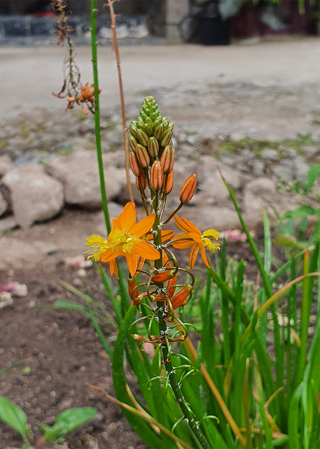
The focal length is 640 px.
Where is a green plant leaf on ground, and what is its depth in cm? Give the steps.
Location: (67, 422)
Opposite edges: (43, 435), (95, 408)
Span in the image = √((95 - 43)² + (435 - 408)²) = 59 px
Actual span ≈ 3.4 cm
Distance = focal length · actual span / span in the image = 640 · 3.4 / 59 = 36.9 cm
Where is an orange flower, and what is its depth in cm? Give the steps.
Location: (130, 239)
Opposite edges: (131, 275), (133, 203)
Span in the image = √((133 - 131)² + (275 - 203)²) = 72 px
Actual span ≈ 2.5 cm
Distance = focal length · actual span / span in the image = 640 · 2.5 / 72 = 22.2 cm
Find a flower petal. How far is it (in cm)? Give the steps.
Location: (127, 217)
Opposite edges: (124, 233), (131, 201)
Span in the image = √((131 - 124)² + (233 - 201)²) = 33 px
Actual span ≈ 1.1 cm
Distance = focal length · actual span / span in the image = 640 · 1.1 / 33 = 21.3 cm
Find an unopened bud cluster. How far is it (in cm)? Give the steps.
Location: (154, 152)
Opposite edges: (145, 98), (165, 195)
Span in the image = √((165 - 145)² + (195 - 98)²) = 99 px
Actual span ≈ 3.5 cm
Distance = focal length · actual span / span in the image = 640 · 3.5 / 99 = 22.6 cm
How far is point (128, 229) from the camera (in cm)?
22.9
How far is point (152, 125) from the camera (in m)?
0.226
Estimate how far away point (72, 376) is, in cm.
43.8
